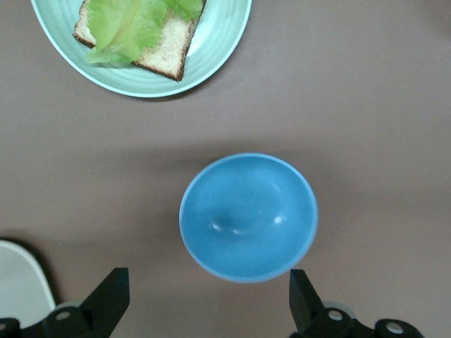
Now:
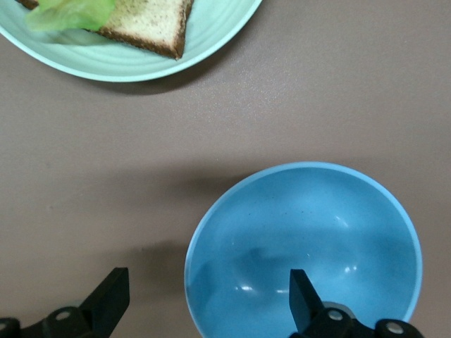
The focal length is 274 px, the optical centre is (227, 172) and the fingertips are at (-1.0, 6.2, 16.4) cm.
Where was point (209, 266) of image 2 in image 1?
[194, 212]
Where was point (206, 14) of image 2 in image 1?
[198, 52]
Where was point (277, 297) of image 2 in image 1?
[234, 234]
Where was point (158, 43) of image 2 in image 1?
[167, 72]
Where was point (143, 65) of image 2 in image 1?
[156, 84]
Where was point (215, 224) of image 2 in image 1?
[199, 187]
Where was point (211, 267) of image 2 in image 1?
[195, 213]
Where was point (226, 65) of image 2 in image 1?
[210, 85]
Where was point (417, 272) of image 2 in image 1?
[313, 219]
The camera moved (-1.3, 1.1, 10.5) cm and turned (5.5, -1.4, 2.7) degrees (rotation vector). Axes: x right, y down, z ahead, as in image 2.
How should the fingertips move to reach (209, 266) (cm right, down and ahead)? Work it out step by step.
Same point in image 1: (194, 212)
Lens distortion: small
Corrected for the turn = (194, 212) rotated by (-5.5, 1.4, -2.7) degrees = (203, 241)
Shift in y = 241 − 266 = -25 px
Pixels from centre = 241 − 172 = 69 px
Depth = (focal length × move down − pixels from centre × move ahead) / shift = (274 × 1.1 − 69 × 10.5) / (-25) = (301.4 − 724.5) / (-25) = -423.1 / (-25) = 16.9 cm
Right of the camera = (x − centre x) × depth / focal length = (209 − 227) × 16.9 / 274 = -1.1 cm
Down from the camera = (y − centre y) × depth / focal length = (266 − 172) × 16.9 / 274 = 5.8 cm
From the fingertips = (right, down, depth) − fingertips = (-1.1, 5.8, 16.9) − (-1.0, 6.2, 16.4) = (-0.1, -0.4, 0.5) cm
Is that point where the fingertips would close? maybe
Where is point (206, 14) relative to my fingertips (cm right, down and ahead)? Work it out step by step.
Same point in image 1: (198, 52)
Lens distortion: small
Corrected for the turn = (198, 52) rotated by (-5.5, 1.4, -2.7) degrees = (201, 84)
Shift in y = 84 − 14 = 70 px
Pixels from centre = 84 − 172 = -88 px
Depth = (focal length × move down − pixels from centre × move ahead) / shift = (274 × 1.1 − (-88) × 10.5) / 70 = (301.4 − (-924)) / 70 = 1225.4 / 70 = 17.5 cm
Right of the camera = (x − centre x) × depth / focal length = (206 − 227) × 17.5 / 274 = -1.3 cm
Down from the camera = (y − centre y) × depth / focal length = (14 − 172) × 17.5 / 274 = -10.1 cm
From the fingertips = (right, down, depth) − fingertips = (-1.3, -10.1, 17.5) − (-1.0, 6.2, 16.4) = (-0.3, -16.3, 1.1) cm
Is that point where the fingertips would close? no
